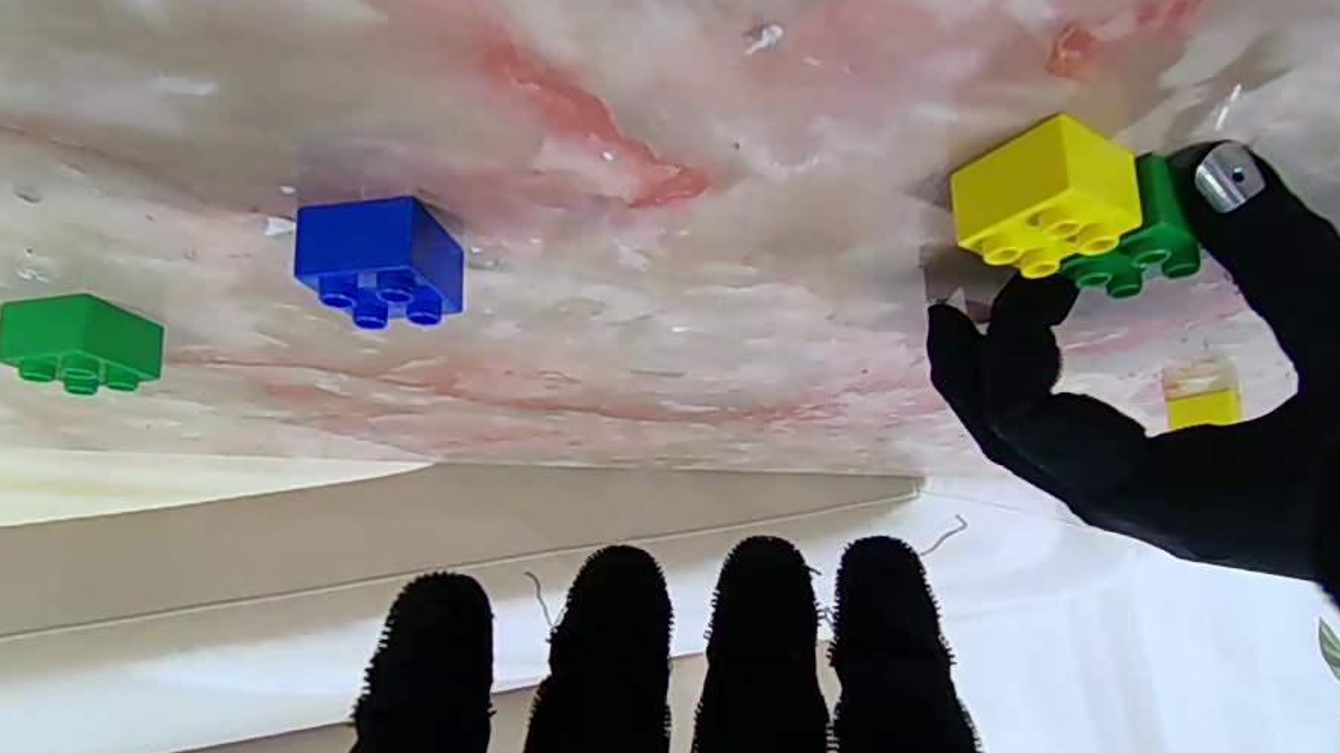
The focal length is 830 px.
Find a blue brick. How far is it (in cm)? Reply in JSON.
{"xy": [382, 261], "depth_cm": 20.6}
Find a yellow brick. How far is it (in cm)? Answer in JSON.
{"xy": [1049, 193], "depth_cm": 18.7}
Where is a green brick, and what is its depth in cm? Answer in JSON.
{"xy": [72, 340], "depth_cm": 25.5}
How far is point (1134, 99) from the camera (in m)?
0.184
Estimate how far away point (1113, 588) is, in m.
0.743
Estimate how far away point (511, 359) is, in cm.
33.4
